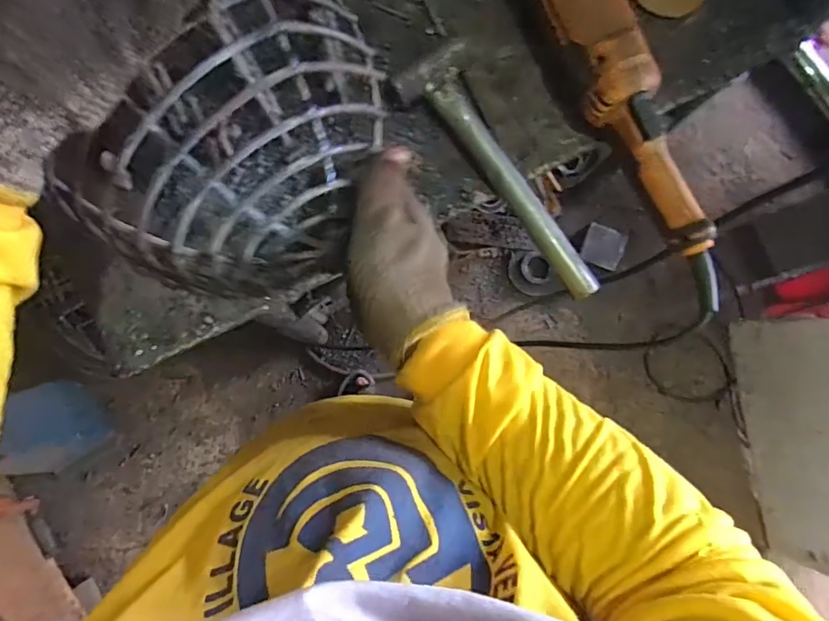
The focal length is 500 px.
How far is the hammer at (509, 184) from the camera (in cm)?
41.8
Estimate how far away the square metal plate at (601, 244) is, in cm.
127.1
